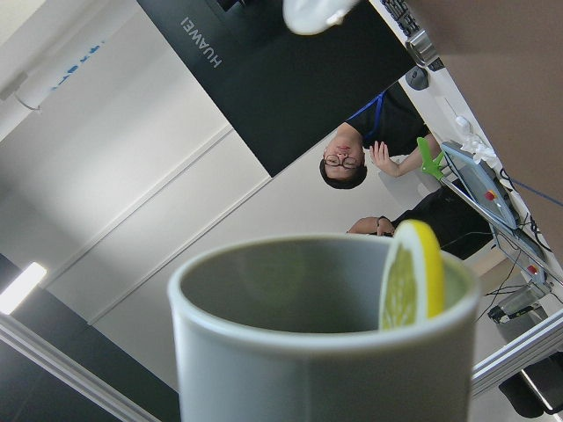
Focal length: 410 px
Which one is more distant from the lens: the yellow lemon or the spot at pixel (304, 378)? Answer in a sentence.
That would be the yellow lemon.
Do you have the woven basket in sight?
No
